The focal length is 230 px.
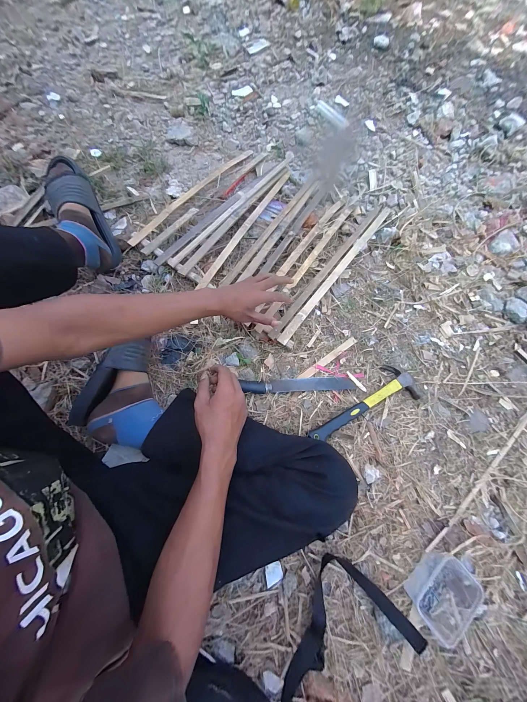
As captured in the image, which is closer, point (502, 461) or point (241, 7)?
point (502, 461)

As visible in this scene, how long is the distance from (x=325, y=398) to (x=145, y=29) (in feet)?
5.030

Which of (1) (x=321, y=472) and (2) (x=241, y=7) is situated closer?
(1) (x=321, y=472)

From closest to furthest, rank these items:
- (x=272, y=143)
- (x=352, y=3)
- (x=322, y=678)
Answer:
1. (x=322, y=678)
2. (x=272, y=143)
3. (x=352, y=3)

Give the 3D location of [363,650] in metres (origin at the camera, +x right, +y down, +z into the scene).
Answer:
(0.164, 0.490, 0.385)

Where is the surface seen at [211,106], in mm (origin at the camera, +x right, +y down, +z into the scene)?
(-172, -817, 785)

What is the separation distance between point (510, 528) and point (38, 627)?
0.686 meters

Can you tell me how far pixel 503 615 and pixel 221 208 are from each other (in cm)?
101.9

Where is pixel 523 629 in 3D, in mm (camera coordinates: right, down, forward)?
(436, 467, 393)

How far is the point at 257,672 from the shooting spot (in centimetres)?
38.6

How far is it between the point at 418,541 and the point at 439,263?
2.164 ft

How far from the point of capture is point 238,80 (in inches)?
32.37

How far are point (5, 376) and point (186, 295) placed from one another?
0.296 metres

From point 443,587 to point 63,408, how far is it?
0.805 m

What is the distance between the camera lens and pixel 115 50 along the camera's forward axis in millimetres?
893

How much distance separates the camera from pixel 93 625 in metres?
0.260

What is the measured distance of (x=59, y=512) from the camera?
24.3cm

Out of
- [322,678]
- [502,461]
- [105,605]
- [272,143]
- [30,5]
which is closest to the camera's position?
[105,605]

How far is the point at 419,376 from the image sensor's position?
1.750 ft

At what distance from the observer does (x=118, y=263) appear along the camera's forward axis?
61.0cm

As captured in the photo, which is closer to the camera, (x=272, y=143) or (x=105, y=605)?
(x=105, y=605)

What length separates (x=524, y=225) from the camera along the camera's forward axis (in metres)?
0.659

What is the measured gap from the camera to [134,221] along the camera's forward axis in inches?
25.59
